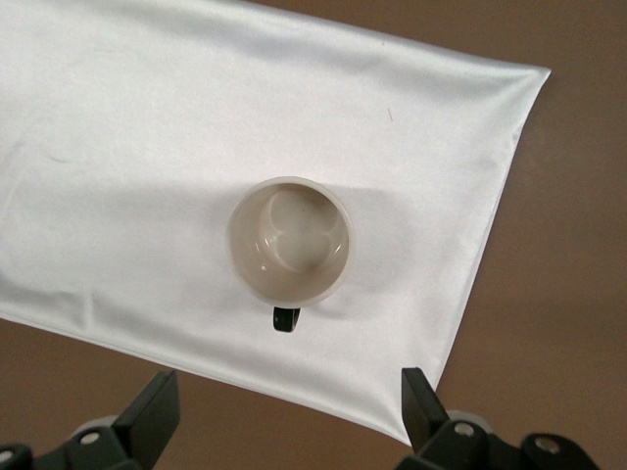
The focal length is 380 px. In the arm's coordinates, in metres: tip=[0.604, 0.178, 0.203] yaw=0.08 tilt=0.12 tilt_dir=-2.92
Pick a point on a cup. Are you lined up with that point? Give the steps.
Cup: at (290, 229)
Where the gripper would land: (320, 289)
Gap right in the image ≈ -0.033 m
Gap up in the image ≈ 0.041 m
Image right, in the arm's axes = (cos(yaw), sin(yaw)) = (cos(0.08), sin(0.08)) = (0.997, 0.080)
Image up, in the arm's axes = (-sin(yaw), cos(yaw)) = (-0.080, 0.997)
Move = gap right · image right + gap up · image up = -0.033 · (0.997, 0.080) + 0.041 · (-0.080, 0.997) = (-0.036, 0.038) m
New position = tip + move = (0.604, 0.178) + (-0.036, 0.038) = (0.568, 0.216) m
Distance to move = √((-0.036)² + 0.038²) = 0.052 m
Lined up (within 0.02 m)? 0.052 ≥ 0.02, so no
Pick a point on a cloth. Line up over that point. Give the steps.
Cloth: at (149, 110)
Where the gripper would land: (320, 289)
Gap right in the image ≈ -0.164 m
Gap up in the image ≈ 0.154 m
Image right, in the arm's axes = (cos(yaw), sin(yaw)) = (cos(0.08), sin(0.08)) = (0.997, 0.080)
Image up, in the arm's axes = (-sin(yaw), cos(yaw)) = (-0.080, 0.997)
Move = gap right · image right + gap up · image up = -0.164 · (0.997, 0.080) + 0.154 · (-0.080, 0.997) = (-0.176, 0.140) m
New position = tip + move = (0.604, 0.178) + (-0.176, 0.140) = (0.428, 0.318) m
Distance to move = √((-0.176)² + 0.140²) = 0.225 m
Lined up before the move (within 0.02 m)? 0.225 ≥ 0.02, so no
